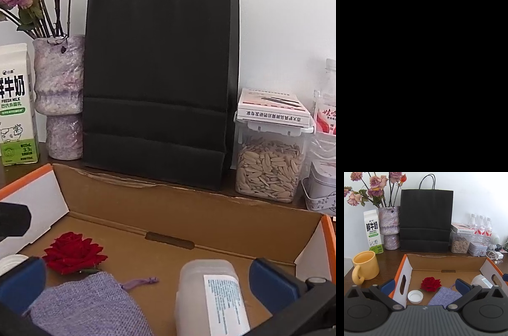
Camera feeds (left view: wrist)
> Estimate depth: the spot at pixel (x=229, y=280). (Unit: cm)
around 20.2 cm
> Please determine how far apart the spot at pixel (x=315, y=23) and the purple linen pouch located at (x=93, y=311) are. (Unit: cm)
around 53.0 cm
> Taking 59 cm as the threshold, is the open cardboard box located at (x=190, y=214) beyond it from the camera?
nope
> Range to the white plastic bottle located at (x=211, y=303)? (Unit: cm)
around 18.1 cm
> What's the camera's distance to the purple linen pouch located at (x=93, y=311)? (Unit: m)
around 0.231 m
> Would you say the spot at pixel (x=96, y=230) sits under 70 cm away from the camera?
yep
